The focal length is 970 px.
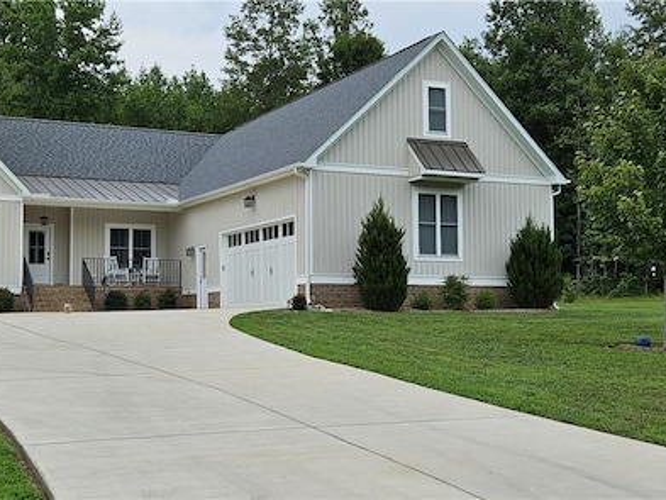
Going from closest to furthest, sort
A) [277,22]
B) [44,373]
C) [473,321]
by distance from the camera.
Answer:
[44,373], [473,321], [277,22]

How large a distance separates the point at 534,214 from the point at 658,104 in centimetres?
1073

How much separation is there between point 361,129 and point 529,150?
16.3 feet

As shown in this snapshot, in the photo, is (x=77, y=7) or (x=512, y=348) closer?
(x=512, y=348)

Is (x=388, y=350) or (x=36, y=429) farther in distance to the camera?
(x=388, y=350)

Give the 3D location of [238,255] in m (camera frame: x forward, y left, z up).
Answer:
(25.61, 2.52, -0.13)

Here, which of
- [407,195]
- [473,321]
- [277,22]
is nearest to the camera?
[473,321]

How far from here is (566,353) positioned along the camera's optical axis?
1340cm

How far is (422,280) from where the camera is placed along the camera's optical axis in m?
23.4

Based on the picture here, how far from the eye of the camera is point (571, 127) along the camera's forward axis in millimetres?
45956

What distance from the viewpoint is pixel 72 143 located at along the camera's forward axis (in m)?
30.8

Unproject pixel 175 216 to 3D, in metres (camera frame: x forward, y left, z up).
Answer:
(29.83, 4.87, 1.05)

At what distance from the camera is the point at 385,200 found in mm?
23249

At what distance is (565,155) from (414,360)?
119ft

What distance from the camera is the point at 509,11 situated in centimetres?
5001

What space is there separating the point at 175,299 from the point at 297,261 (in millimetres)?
6855

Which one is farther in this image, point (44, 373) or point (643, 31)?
point (643, 31)

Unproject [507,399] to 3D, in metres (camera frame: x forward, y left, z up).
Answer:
(9.63, -1.73, -1.48)

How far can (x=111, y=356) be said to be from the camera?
12740 mm

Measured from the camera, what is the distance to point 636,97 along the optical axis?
581 inches

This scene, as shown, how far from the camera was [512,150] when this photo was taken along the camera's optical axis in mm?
25271

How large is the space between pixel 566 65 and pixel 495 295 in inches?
979

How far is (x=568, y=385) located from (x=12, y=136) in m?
23.6
